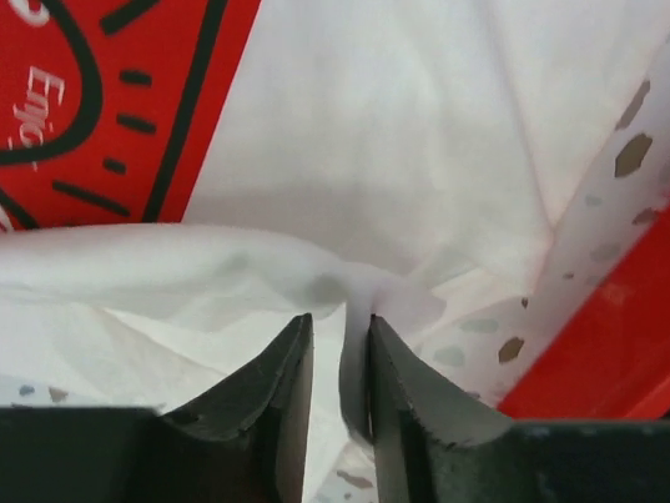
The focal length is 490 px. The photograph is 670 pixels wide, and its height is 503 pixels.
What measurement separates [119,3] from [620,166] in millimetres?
211

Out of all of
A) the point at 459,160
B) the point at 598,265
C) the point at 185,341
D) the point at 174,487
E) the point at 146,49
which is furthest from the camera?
the point at 185,341

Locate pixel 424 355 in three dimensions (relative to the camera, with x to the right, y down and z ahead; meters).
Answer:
(0.051, 0.058, 0.274)

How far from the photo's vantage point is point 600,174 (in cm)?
21.4

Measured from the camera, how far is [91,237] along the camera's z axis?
0.208 metres

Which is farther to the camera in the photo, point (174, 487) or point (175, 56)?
point (175, 56)

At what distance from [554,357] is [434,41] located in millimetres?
175

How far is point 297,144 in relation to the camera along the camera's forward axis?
0.679 ft

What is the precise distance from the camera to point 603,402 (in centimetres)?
20.5

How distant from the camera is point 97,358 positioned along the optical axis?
0.903ft

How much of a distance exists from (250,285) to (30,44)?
0.123 meters

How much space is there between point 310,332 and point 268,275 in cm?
7.8

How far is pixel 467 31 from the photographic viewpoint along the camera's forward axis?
0.183 meters

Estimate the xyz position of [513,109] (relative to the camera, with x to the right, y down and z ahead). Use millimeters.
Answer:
(72, -58, 198)

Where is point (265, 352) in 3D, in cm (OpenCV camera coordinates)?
(-1.5, 2.2, 10.7)

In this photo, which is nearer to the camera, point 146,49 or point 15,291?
point 146,49

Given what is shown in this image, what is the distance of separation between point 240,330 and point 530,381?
164 millimetres

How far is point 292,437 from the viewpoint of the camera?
73 mm

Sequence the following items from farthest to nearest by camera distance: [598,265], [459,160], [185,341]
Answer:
[185,341]
[598,265]
[459,160]

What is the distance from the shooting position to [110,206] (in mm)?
223

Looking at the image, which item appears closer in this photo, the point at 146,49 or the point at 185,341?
the point at 146,49

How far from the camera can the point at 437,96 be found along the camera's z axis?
19.6cm

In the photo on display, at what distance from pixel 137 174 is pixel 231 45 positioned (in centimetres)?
7.0
